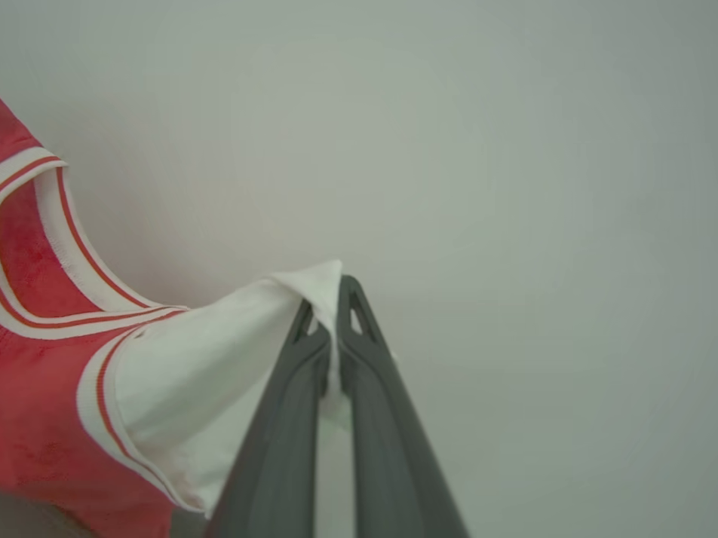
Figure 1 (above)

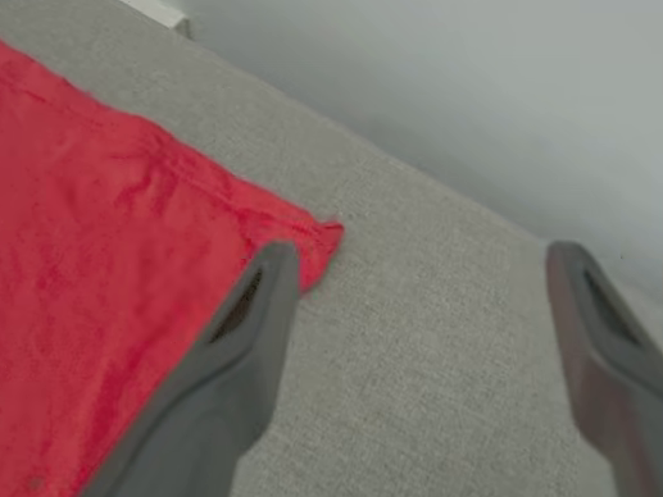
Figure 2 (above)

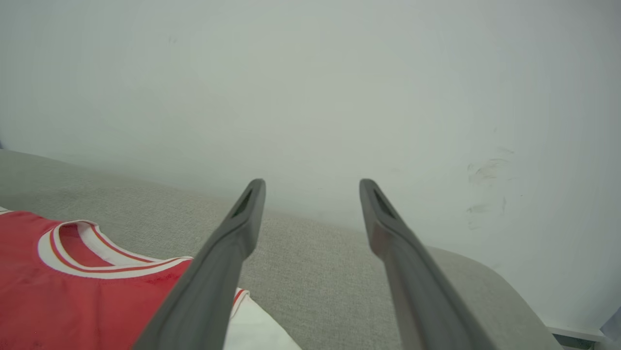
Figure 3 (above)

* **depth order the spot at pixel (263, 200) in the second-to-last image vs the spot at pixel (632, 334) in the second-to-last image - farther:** The spot at pixel (263, 200) in the second-to-last image.
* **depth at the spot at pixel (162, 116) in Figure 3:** 57.6 cm.
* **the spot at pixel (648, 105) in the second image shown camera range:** 40.7 cm.
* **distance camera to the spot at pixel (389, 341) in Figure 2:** 31.1 cm.
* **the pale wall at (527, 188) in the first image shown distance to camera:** 27.0 cm.
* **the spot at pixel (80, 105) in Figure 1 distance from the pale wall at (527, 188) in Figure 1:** 37.1 cm.
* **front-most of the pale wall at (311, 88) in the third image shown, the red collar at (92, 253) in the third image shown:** The red collar.
